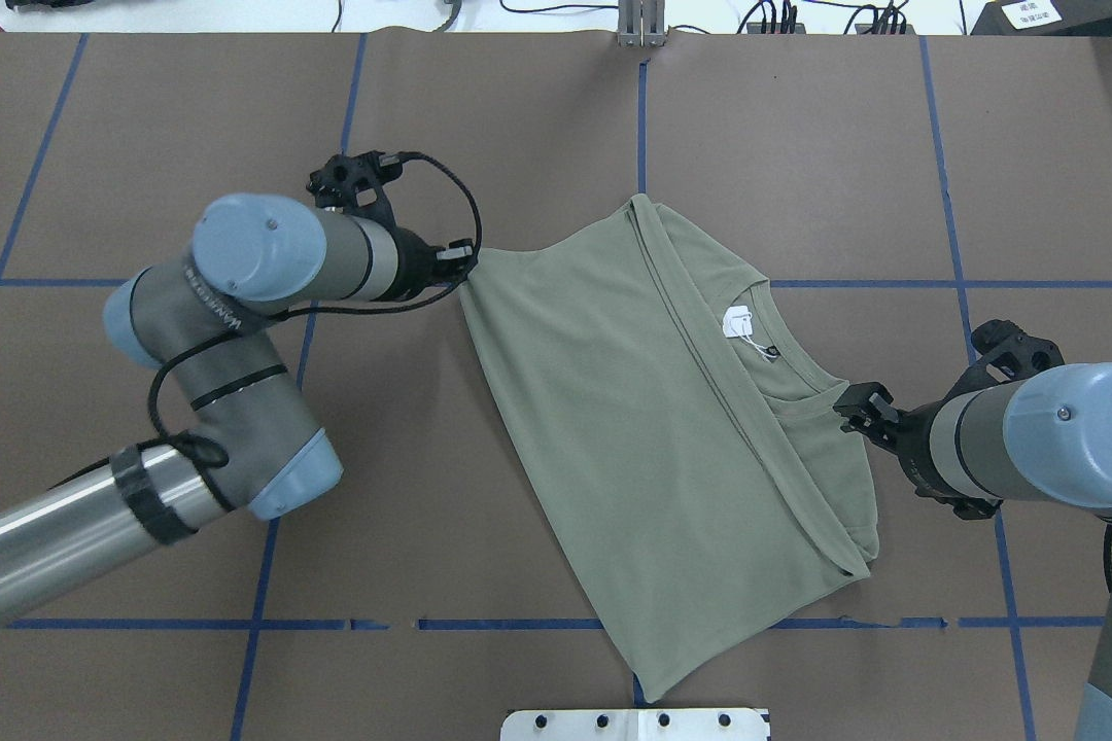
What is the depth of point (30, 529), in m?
0.50
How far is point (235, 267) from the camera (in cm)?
50.3
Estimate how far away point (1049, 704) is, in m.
0.73
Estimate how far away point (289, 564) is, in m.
0.77
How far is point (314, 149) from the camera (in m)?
0.97
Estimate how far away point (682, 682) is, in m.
0.72
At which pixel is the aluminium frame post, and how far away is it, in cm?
(640, 23), 99.1 cm
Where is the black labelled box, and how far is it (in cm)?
(1019, 18), 109.8 cm
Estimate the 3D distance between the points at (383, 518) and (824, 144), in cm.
73.0
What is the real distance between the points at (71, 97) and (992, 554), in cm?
131.9
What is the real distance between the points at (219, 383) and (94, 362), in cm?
45.3
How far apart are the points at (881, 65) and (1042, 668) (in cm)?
79.8
